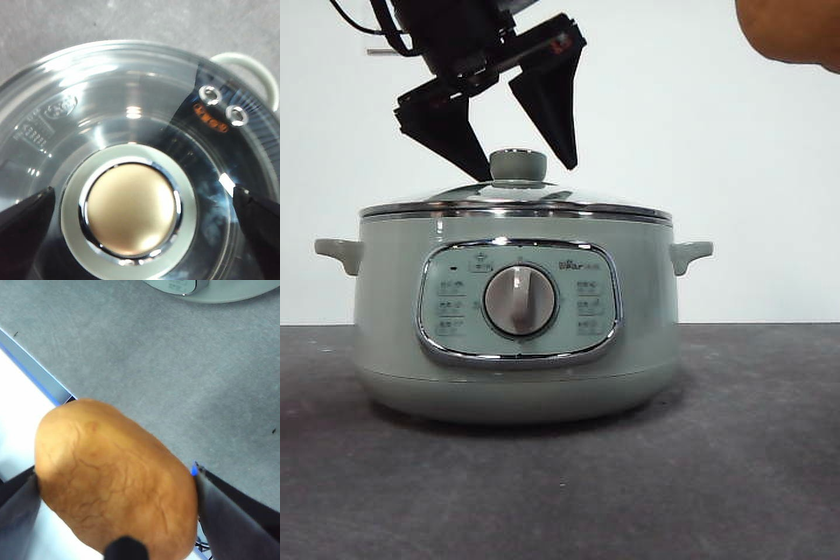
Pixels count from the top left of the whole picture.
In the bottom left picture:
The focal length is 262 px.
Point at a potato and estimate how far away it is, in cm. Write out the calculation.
Position in the image: (115, 479)
Edges: (72, 530), (158, 441)
Size in pixels = √((158 − 72)² + (530 − 441)²) = 124 px
Actual size ≈ 5.0 cm
Distance from the camera = focal length × actual size ÷ size in pixels = 262 × 5.0 ÷ 124 = 10.6 cm
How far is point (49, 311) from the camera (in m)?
0.357
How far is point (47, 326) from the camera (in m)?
0.357
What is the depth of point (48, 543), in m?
0.354
